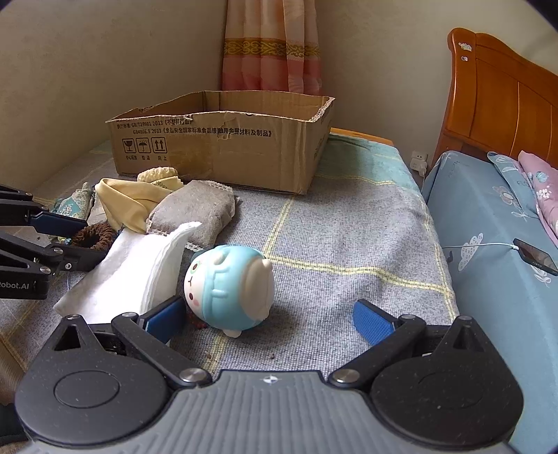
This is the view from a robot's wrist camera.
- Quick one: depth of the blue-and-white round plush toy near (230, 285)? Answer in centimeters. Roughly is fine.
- I'd estimate 12 centimeters.
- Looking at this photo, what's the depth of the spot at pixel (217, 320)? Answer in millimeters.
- The spot at pixel (217, 320) sits about 119 millimeters away.
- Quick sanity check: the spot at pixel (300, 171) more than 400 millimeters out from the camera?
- no
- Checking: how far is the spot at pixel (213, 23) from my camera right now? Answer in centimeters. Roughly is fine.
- I'd estimate 63 centimeters.
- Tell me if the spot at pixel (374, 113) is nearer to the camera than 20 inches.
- no
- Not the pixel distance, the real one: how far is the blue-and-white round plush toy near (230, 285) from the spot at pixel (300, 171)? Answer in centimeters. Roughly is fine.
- Around 15 centimeters.
